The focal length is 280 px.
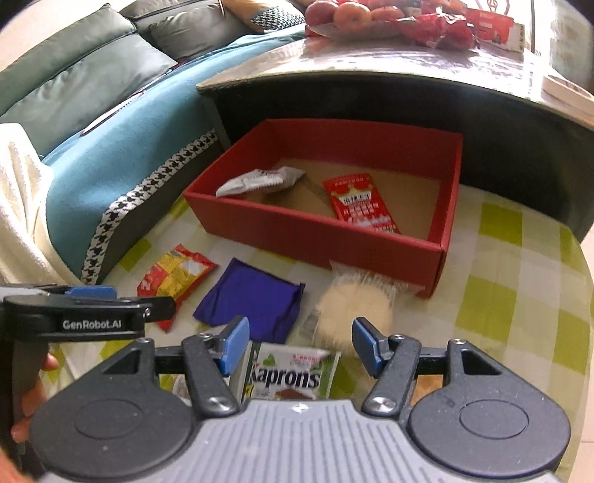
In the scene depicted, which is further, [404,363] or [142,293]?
[142,293]

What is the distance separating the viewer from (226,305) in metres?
0.274

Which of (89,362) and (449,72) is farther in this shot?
(89,362)

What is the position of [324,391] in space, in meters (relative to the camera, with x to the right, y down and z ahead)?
(0.017, 0.092, 0.180)

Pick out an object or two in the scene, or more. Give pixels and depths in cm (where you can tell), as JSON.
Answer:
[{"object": "purple packet", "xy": [252, 299], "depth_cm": 26.8}, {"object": "silver packet", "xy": [259, 180], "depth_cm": 26.8}, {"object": "white towel", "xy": [18, 207]}, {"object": "clear-wrapped pale round snack", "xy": [353, 308]}, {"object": "red box", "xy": [319, 230], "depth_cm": 22.7}, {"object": "dark low table", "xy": [371, 81], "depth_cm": 26.4}]

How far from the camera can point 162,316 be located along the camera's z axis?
0.605 feet

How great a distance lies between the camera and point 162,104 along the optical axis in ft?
1.194

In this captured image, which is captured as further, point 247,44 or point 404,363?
point 247,44

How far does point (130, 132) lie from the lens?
32.9 cm

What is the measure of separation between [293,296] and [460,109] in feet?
0.890

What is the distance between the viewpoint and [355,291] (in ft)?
0.683

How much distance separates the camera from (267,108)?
37.3 centimetres

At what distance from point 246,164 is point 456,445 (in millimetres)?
393

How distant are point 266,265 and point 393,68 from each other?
27.0 centimetres

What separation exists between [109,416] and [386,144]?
1.179 ft

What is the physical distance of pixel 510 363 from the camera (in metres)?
0.174

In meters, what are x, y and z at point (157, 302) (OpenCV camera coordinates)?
(-0.105, 0.031, 0.184)

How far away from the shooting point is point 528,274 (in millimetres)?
211
